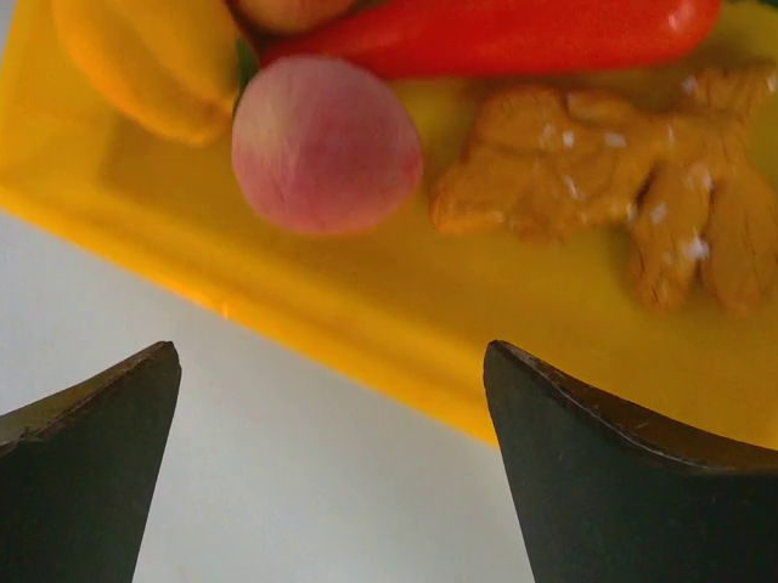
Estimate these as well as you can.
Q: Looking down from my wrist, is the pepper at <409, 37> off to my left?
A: no
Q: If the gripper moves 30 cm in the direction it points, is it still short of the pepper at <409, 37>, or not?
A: no
